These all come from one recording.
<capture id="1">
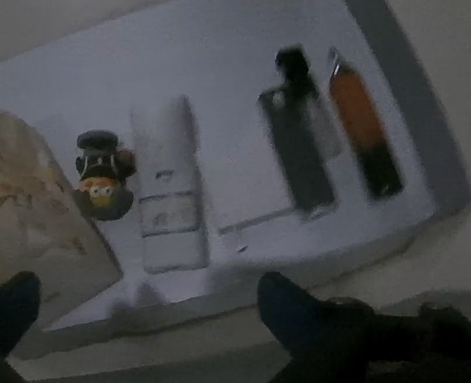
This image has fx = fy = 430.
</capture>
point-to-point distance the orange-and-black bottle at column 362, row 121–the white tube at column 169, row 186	15.4 centimetres.
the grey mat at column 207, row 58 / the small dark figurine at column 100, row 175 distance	13.3 centimetres.
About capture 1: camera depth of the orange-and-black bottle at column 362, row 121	31.5 centimetres.
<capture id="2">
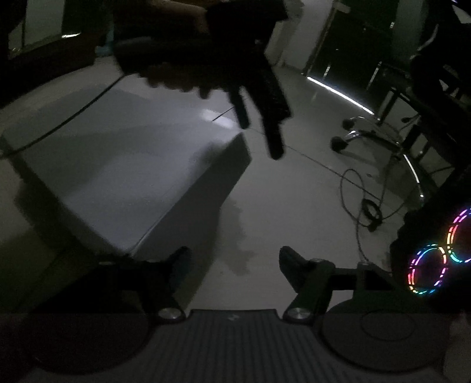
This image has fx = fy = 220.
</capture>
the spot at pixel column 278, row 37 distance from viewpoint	139.5 centimetres.
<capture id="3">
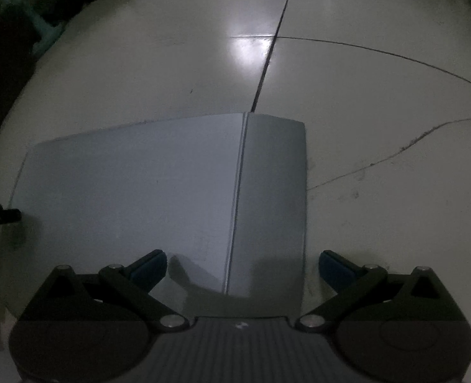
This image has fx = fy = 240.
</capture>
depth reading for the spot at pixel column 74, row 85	31.3 centimetres.
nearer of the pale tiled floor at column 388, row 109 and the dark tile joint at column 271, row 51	The pale tiled floor.
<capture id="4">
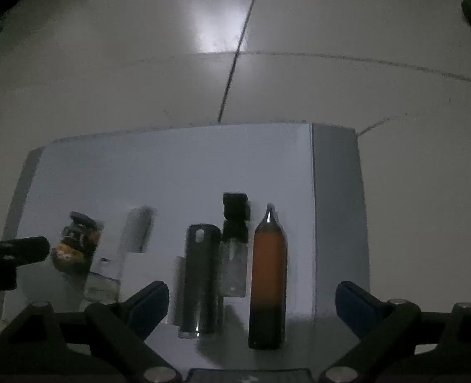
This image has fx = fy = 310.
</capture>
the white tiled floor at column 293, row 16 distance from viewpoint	42.2 centimetres.
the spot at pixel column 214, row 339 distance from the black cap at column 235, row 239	9.1 centimetres.
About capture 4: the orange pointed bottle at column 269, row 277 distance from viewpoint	24.0 centimetres.
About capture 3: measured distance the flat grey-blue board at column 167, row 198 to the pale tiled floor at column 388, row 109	19.4 centimetres.
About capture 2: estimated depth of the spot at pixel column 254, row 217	39.8 centimetres.
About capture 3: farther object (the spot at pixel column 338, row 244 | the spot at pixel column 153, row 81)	The spot at pixel column 153, row 81.
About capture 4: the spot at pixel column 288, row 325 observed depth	24.6 centimetres.
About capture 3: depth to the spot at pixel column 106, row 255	15.0 centimetres.
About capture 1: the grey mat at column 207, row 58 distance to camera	35.1 centimetres.
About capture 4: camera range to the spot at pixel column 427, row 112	31.6 centimetres.
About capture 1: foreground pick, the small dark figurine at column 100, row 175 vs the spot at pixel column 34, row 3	The small dark figurine at column 100, row 175.
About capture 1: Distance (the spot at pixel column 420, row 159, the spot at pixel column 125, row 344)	27.7 centimetres.
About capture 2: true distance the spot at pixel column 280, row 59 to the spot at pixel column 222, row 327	212.5 centimetres.
